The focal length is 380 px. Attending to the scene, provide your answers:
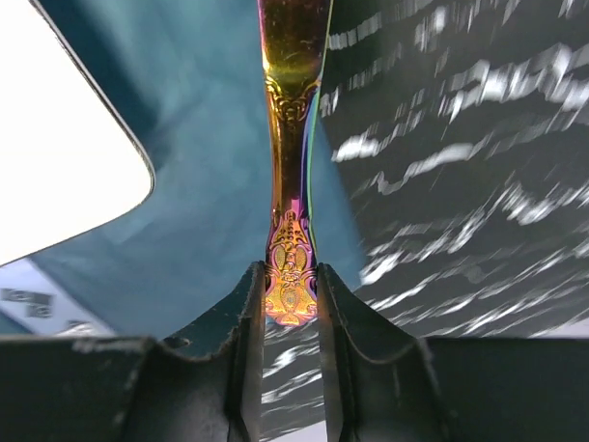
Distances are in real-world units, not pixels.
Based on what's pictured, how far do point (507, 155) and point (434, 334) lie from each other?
22.7 cm

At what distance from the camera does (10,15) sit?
14.4 cm

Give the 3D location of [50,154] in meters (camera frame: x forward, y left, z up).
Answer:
(0.180, 0.117, 0.032)

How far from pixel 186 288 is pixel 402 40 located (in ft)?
0.734

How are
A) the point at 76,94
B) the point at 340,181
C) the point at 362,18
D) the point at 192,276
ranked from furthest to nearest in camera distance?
1. the point at 192,276
2. the point at 340,181
3. the point at 362,18
4. the point at 76,94

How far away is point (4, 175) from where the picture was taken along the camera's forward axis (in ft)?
0.609

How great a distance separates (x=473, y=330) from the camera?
1.429 feet

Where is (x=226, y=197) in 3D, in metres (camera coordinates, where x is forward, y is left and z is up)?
(0.246, 0.044, 0.015)

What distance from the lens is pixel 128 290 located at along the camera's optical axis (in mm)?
279

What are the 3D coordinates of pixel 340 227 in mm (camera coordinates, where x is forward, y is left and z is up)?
(283, -34, -5)

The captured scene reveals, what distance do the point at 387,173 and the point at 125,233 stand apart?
7.15 inches

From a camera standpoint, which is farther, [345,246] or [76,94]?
[345,246]

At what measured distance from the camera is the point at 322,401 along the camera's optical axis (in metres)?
0.466

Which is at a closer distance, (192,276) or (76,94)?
(76,94)

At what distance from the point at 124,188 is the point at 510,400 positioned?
7.80 inches

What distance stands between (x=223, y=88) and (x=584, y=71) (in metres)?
0.236

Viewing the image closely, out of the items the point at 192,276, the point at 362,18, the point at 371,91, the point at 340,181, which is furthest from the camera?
the point at 192,276

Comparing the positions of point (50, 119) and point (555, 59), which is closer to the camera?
point (50, 119)

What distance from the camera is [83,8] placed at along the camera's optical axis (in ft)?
0.547

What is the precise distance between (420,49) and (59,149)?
0.197m

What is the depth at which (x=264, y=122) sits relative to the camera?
0.219m

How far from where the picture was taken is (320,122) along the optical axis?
228 mm

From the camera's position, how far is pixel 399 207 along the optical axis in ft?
0.944
